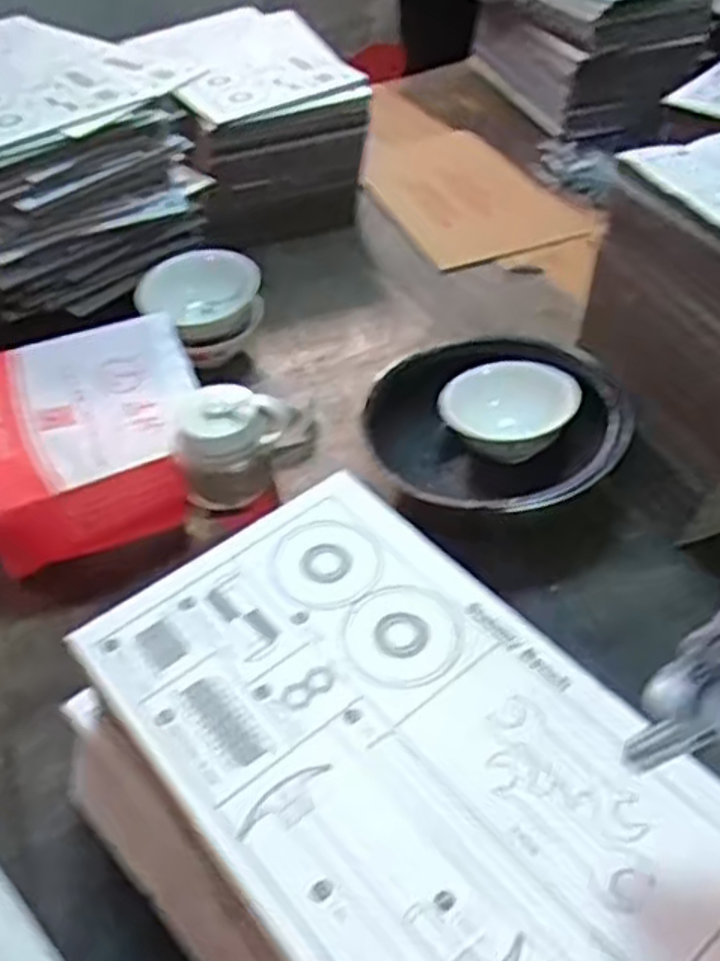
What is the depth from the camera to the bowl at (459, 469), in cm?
89.2
